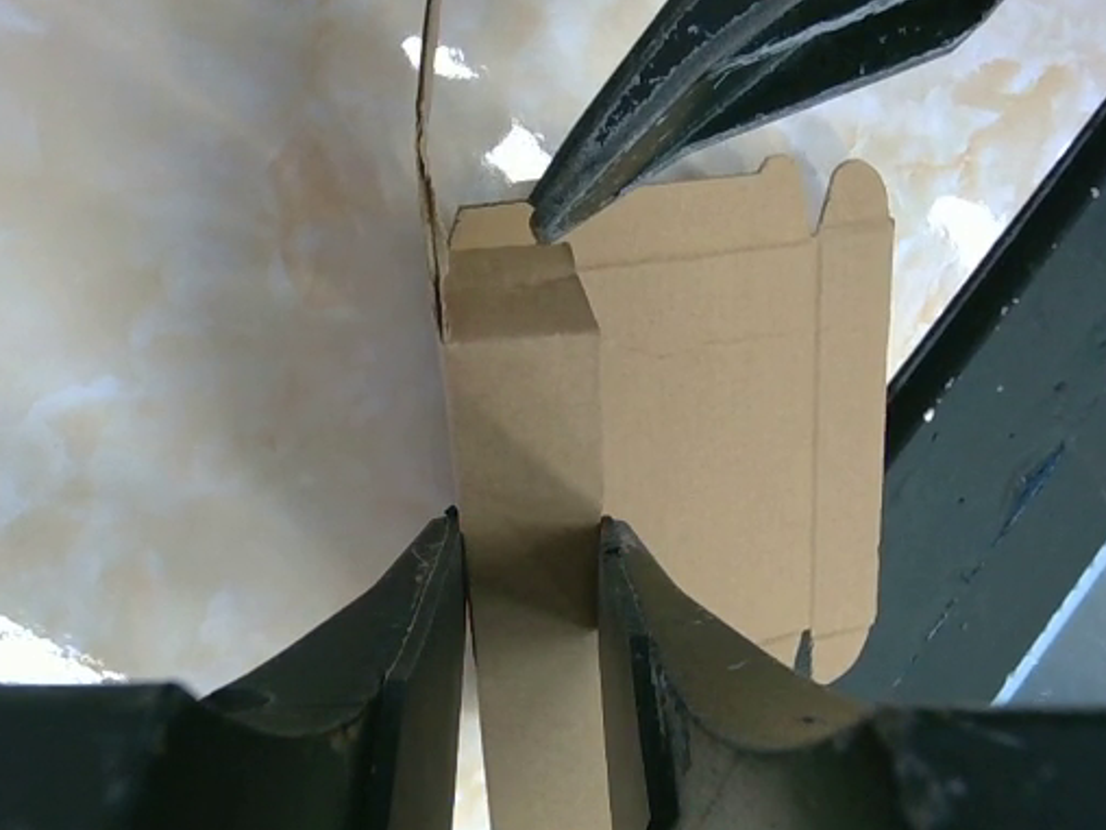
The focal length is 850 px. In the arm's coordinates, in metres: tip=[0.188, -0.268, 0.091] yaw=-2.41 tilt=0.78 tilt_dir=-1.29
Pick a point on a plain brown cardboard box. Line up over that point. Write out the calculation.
Plain brown cardboard box: pixel (741, 321)
Where the gripper would land: (532, 542)
Offset right in the image ~ 0.093 m
Offset up in the image ~ 0.032 m
Image right, in the arm's axes = (cos(yaw), sin(yaw)) = (cos(-2.41), sin(-2.41)) = (-0.744, -0.668)
Image up, in the arm's axes = (-sin(yaw), cos(yaw)) = (0.668, -0.744)
Move = offset right * image right + offset up * image up = 0.093 * (-0.744, -0.668) + 0.032 * (0.668, -0.744) = (-0.048, -0.086) m
New position = tip + move = (0.188, -0.268) + (-0.048, -0.086) = (0.140, -0.354) m
Length of the move = sqrt((-0.048)**2 + (-0.086)**2) = 0.098 m
Lined up before the move (within 0.02 m)? 0.098 >= 0.02, so no
